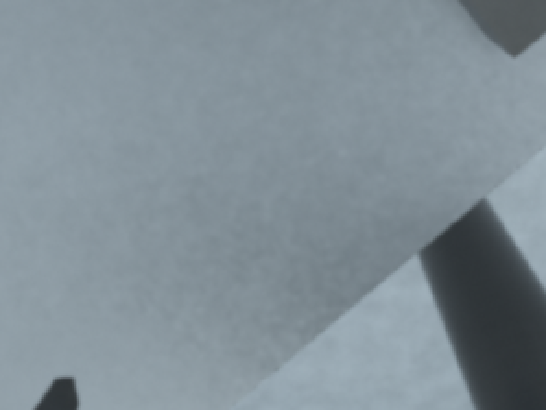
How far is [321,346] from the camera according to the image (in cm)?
148.7

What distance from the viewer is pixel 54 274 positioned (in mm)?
287

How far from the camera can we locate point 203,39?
0.768 ft

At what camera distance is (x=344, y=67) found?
0.239 m

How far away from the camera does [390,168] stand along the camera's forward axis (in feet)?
0.854
